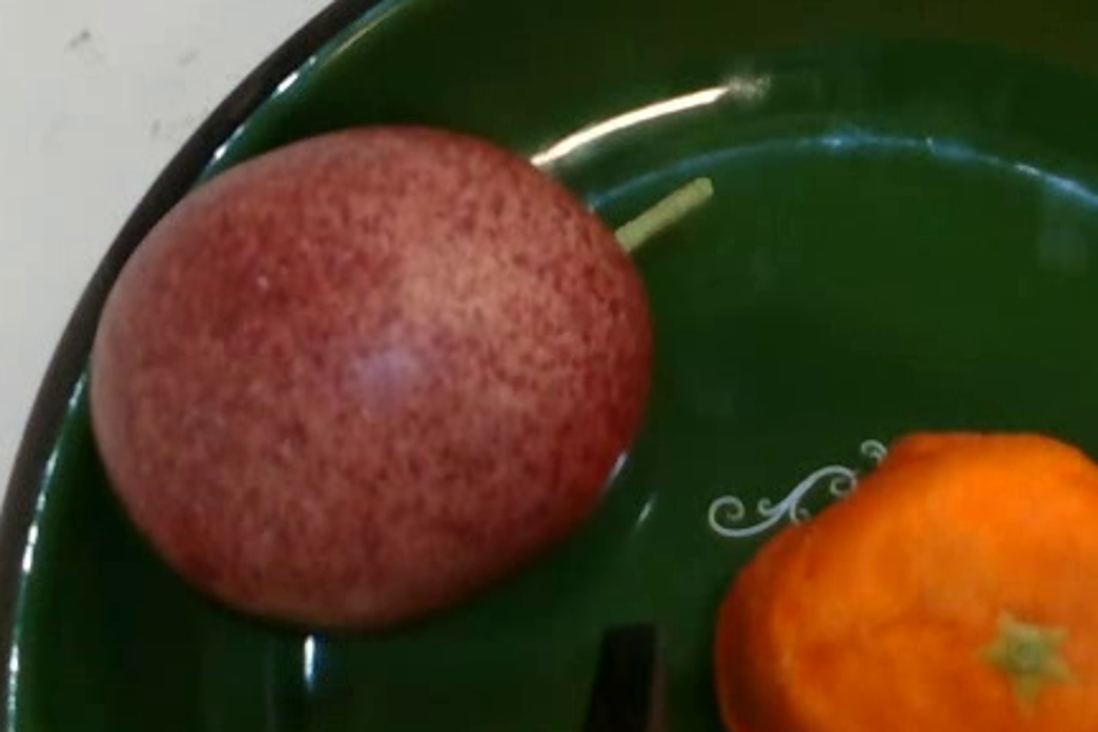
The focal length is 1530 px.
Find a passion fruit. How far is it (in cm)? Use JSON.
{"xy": [372, 372], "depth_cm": 16.9}
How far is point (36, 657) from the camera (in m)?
0.191
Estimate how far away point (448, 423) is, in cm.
17.2
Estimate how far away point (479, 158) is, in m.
0.187
